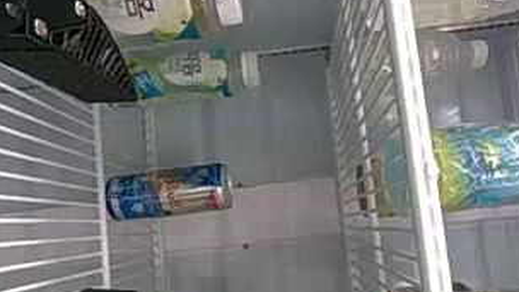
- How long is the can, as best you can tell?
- About 13.5cm
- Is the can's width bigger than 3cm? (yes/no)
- Yes
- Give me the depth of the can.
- About 39.0cm
